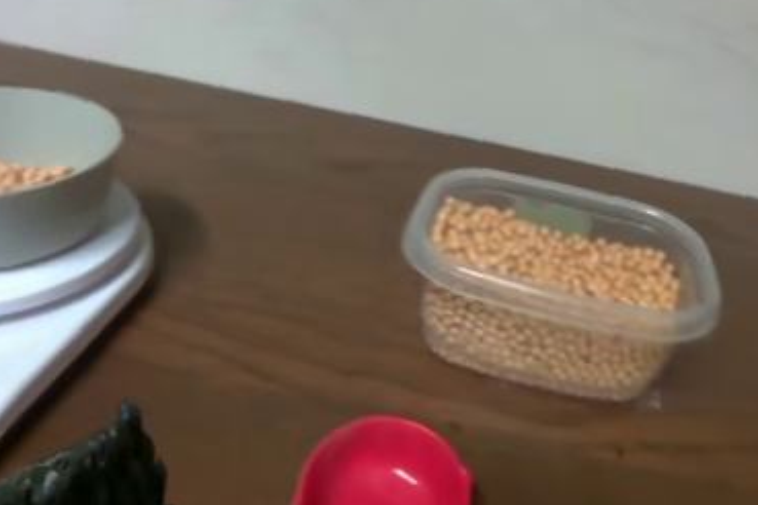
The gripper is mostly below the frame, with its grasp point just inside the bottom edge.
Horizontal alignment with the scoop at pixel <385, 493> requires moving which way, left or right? Left
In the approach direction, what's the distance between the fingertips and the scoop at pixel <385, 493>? 5.1 inches
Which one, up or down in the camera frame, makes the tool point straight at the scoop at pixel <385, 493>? Down
